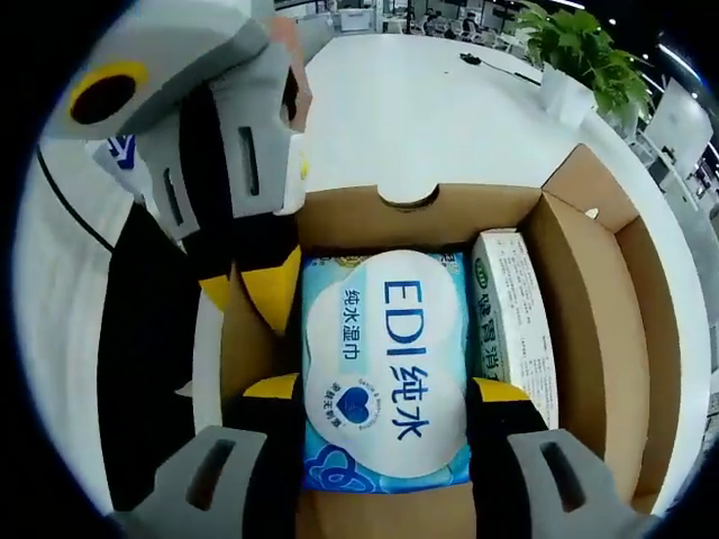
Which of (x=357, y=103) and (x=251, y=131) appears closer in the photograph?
(x=251, y=131)

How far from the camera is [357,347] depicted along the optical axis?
10.1cm

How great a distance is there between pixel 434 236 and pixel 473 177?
0.156 metres

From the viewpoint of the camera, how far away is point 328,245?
0.130 meters

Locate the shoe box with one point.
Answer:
[583, 325]

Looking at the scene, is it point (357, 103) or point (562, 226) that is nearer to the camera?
point (562, 226)

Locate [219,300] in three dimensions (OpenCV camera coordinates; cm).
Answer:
(-7.6, 1.2, 9.5)

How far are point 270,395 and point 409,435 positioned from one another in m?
0.060

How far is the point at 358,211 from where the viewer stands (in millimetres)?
109

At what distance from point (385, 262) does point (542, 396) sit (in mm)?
105

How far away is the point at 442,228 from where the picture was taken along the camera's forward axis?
12.2cm

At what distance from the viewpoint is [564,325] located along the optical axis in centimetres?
8.9

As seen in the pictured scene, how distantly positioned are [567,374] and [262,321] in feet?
0.511

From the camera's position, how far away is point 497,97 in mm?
364

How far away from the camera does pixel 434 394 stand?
0.296 ft

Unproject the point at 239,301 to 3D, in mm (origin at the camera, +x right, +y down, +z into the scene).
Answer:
(-59, 11, 89)

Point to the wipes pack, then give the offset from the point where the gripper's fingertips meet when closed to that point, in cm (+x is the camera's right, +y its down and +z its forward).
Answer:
[383, 382], offset (-0.9, -1.0, -3.4)

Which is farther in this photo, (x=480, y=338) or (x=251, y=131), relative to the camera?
(x=480, y=338)

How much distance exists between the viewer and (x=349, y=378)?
9.5 cm
